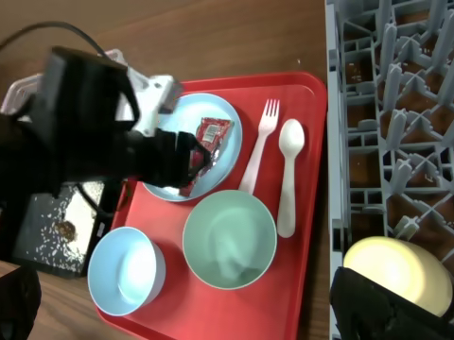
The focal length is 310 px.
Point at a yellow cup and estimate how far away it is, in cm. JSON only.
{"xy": [396, 275], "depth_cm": 23.2}
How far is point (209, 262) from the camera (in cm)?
40.8
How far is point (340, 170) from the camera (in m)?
0.29
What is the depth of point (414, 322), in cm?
6.2
